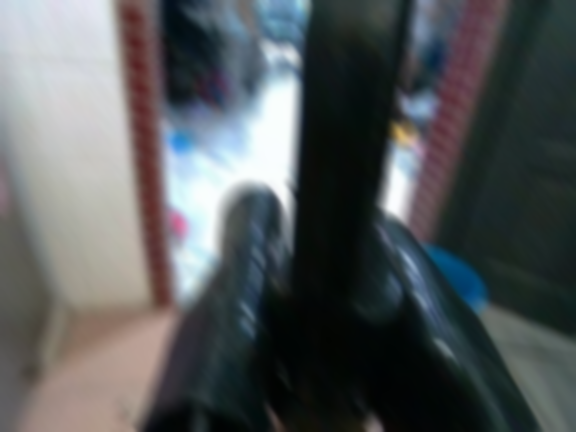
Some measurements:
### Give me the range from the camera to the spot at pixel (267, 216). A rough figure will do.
85 mm

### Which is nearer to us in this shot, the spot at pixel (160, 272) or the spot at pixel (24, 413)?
The spot at pixel (24, 413)

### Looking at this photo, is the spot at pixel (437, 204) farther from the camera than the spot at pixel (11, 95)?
Yep

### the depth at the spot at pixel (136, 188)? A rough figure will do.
987 mm

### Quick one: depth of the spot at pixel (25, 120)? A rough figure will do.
876 mm

